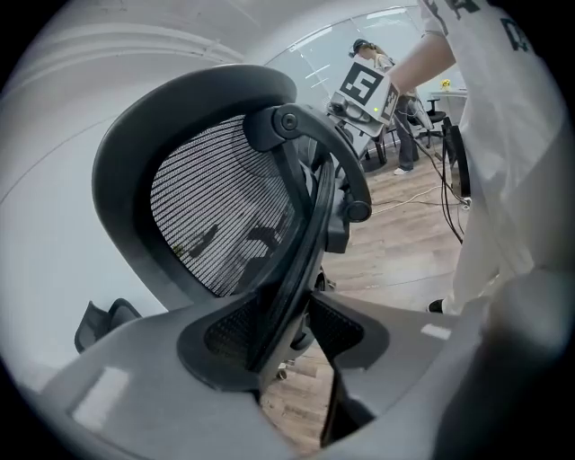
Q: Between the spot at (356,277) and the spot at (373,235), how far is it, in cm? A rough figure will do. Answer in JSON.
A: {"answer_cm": 41}
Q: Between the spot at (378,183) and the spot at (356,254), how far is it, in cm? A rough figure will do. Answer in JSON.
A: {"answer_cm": 106}
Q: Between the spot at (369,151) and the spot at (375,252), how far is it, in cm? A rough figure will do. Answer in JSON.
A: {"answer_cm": 222}
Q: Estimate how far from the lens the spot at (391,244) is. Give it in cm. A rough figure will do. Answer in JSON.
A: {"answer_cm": 91}
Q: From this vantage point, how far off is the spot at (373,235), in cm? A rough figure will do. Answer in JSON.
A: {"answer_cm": 107}
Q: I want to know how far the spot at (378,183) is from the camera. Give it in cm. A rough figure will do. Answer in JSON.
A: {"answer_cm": 147}
